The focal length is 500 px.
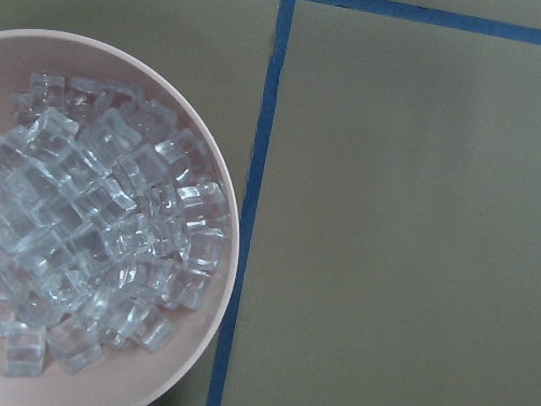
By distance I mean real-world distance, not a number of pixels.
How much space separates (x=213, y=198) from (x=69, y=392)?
0.134 meters

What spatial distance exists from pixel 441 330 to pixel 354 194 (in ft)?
0.368

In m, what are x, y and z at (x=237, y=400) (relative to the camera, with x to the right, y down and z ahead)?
(-0.023, 0.137, 0.353)

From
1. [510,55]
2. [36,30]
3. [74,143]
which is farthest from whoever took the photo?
[510,55]

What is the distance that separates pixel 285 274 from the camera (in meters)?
0.344

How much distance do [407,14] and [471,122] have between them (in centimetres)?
8.4

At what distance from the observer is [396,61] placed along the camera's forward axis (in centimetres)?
33.0

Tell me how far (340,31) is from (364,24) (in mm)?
17

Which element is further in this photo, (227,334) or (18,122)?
(227,334)

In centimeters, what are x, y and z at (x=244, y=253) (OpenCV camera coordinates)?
(-1.8, 3.5, 34.3)

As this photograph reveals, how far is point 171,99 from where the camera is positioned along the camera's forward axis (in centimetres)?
25.5

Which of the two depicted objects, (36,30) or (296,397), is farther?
(296,397)

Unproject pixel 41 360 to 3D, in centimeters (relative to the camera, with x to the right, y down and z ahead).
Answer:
(-13.2, 9.1, 29.5)

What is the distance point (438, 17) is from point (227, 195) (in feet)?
0.639

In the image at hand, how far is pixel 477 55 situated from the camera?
1.076 ft

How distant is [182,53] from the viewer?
33.2 cm

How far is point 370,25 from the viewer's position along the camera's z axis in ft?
1.076

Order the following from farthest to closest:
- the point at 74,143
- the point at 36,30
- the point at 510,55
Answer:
the point at 510,55 > the point at 74,143 > the point at 36,30

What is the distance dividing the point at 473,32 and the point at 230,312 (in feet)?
0.826

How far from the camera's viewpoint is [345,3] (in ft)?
1.073

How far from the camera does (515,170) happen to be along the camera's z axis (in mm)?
334

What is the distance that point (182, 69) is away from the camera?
333mm

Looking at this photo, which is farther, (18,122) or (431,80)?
(431,80)
